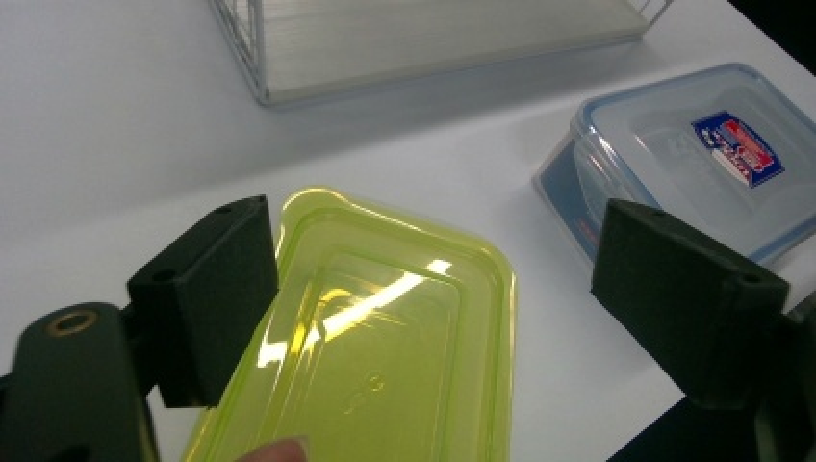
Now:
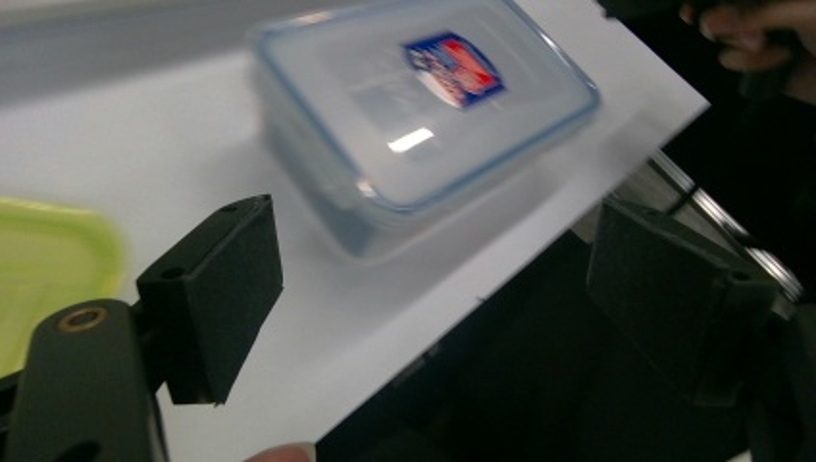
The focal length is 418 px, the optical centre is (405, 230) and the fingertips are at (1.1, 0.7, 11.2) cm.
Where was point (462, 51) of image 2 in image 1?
[742, 132]
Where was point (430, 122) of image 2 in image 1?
[726, 194]
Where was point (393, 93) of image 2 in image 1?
[694, 167]
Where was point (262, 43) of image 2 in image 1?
[587, 113]
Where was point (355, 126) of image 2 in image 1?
[670, 192]
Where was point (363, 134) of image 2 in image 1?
[677, 200]
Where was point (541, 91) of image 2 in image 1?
[811, 173]
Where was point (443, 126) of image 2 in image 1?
[737, 198]
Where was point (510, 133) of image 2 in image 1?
[793, 210]
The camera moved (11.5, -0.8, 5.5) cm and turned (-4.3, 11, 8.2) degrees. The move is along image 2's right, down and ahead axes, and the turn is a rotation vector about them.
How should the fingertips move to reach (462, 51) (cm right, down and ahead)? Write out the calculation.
Match in image 1: (742, 132)
Lens distortion: small
Without the rotation = (742, 132) rotated by (4.3, -11, -8.2) degrees = (615, 74)
Disparity in x = 615 - 462 = 153 px
Pixels from centre = 615 - 405 = 210 px
Depth = (focal length * move right - pixels from centre * move ahead) / disparity = (418 * 11.5 - 210 * 5.5) / 153 = (4807 - 1155) / 153 = 3652 / 153 = 23.9 cm
Right of the camera = (x - centre x) * depth / focal length = (462 - 405) * 23.9 / 418 = 3.3 cm
Down from the camera = (y - centre y) * depth / focal length = (51 - 230) * 23.9 / 418 = -10.2 cm
Offset = (right, down, depth) - fingertips = (3.3, -10.2, 23.9) - (1.1, 0.7, 11.2) = (2.2, -10.9, 12.7) cm
Would closing now pinch that exact spot? no
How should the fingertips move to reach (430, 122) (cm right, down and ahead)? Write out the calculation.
Match in image 1: (726, 194)
Lens distortion: small
Without the rotation = (726, 194) rotated by (4.3, -11, -8.2) degrees = (607, 132)
Disparity in x = 607 - 430 = 177 px
Pixels from centre = 607 - 405 = 202 px
Depth = (focal length * move right - pixels from centre * move ahead) / disparity = (418 * 11.5 - 202 * 5.5) / 177 = (4807 - 1111) / 177 = 3696 / 177 = 20.9 cm
Right of the camera = (x - centre x) * depth / focal length = (430 - 405) * 20.9 / 418 = 1.2 cm
Down from the camera = (y - centre y) * depth / focal length = (122 - 230) * 20.9 / 418 = -5.4 cm
Offset = (right, down, depth) - fingertips = (1.2, -5.4, 20.9) - (1.1, 0.7, 11.2) = (0.1, -6.1, 9.7) cm
Would closing now pinch that exact spot? no
